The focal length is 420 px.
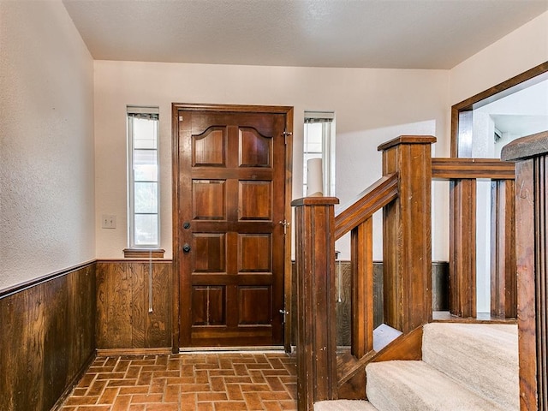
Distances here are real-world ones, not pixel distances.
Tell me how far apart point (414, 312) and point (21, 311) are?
1.86 m

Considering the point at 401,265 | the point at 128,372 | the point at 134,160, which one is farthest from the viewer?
the point at 134,160

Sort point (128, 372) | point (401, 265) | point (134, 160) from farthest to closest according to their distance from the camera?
point (134, 160)
point (128, 372)
point (401, 265)

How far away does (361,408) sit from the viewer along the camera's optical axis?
1.86m

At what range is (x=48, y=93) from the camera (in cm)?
245

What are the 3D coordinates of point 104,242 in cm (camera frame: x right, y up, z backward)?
(-144, -32, -361)

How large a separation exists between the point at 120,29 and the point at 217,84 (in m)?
0.95

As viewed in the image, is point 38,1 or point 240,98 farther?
point 240,98

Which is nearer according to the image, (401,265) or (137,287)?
(401,265)

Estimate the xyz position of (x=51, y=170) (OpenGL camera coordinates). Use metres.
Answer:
(-1.30, 0.20, -2.49)

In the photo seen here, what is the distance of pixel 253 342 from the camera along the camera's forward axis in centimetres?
375

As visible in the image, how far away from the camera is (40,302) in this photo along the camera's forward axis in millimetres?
2270

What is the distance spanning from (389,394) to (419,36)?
8.40ft

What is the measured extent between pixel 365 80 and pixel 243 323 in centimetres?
244

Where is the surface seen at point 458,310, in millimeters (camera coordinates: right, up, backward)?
(881, -501, -2027)

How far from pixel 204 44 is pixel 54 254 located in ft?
6.16

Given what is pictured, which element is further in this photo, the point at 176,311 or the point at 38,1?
the point at 176,311

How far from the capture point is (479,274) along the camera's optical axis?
12.9ft

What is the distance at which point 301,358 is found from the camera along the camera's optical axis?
2.04 m

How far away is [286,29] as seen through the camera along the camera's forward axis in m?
3.03

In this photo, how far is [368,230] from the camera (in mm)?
2029

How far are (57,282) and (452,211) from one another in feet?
7.41

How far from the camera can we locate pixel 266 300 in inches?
148
